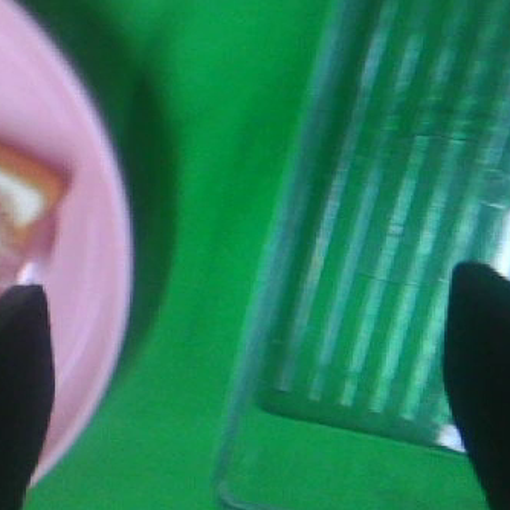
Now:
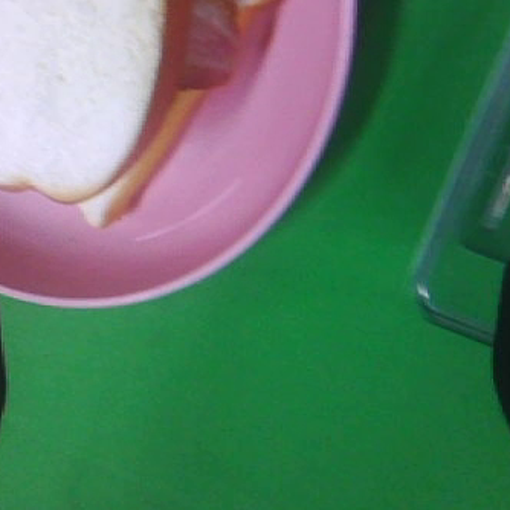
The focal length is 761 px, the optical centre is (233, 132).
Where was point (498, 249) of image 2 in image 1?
[293, 408]
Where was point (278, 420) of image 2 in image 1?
out of view
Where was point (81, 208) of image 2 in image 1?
out of view
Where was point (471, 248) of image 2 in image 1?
[268, 410]
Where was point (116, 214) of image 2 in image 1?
out of view
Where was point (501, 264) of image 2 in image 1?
[297, 421]
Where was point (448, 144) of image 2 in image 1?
[235, 318]
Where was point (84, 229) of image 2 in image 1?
out of view
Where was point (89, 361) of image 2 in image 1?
out of view
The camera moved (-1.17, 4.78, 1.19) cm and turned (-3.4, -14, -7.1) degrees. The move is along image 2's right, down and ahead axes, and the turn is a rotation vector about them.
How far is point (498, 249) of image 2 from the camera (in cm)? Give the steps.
Match in image 1: (293, 408)
Lens distortion: small
Corrected for the turn = (293, 408) rotated by (3.4, 14, 7.1) degrees = (450, 386)
Shift in y = 386 - 249 = 137 px
Pixels from centre = 386 - 132 = 254 px
Depth = (focal length * move down - pixels from centre * move ahead) / shift = (761 * 4.78 - 254 * 1.19) / 137 = (3637.58 - 302.26) / 137 = 3335.32 / 137 = 24.3 cm
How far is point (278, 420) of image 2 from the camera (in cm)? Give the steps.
Match in image 1: out of view, so can't triangulate
Depth ≈ 28.5 cm
